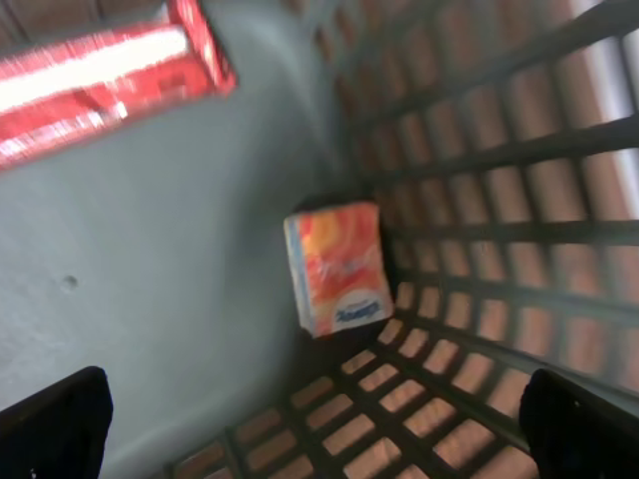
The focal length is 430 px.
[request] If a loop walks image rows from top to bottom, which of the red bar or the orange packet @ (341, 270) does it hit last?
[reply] the orange packet
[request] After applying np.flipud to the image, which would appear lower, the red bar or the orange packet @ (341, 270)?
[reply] the red bar
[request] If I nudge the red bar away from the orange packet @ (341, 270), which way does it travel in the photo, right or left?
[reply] left
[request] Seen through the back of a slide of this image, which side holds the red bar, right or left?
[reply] right
